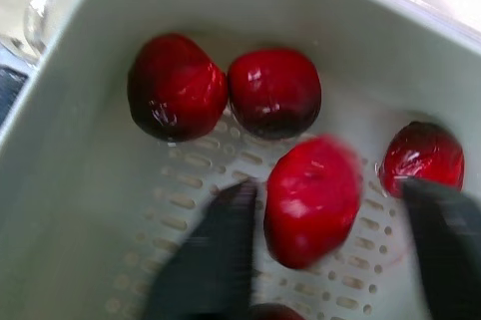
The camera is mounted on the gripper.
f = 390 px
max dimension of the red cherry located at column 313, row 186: 3 centimetres.
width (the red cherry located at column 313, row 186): 2 centimetres.
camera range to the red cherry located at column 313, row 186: 9 centimetres.
